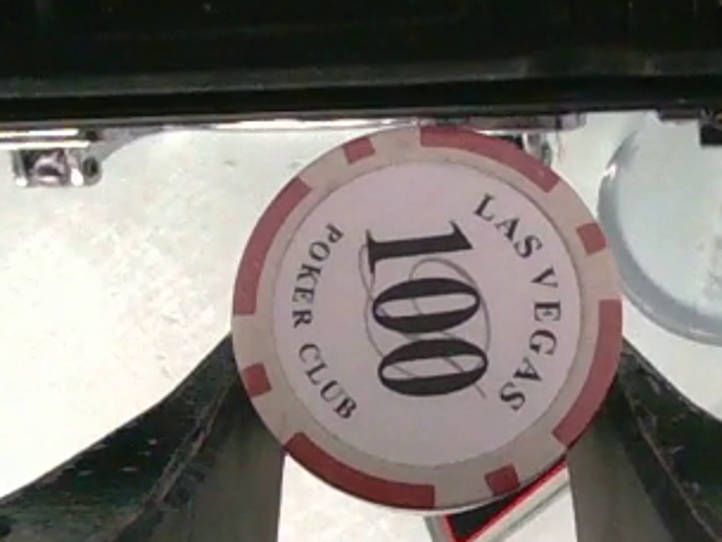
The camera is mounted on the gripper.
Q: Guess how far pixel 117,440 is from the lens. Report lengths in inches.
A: about 3.9 inches
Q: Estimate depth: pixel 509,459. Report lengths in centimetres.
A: about 10.1 centimetres
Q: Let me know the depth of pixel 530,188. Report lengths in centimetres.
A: about 10.6 centimetres
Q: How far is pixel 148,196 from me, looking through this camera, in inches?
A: about 10.9 inches
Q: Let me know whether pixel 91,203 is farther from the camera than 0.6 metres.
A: nope
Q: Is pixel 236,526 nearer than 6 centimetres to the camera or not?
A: nope
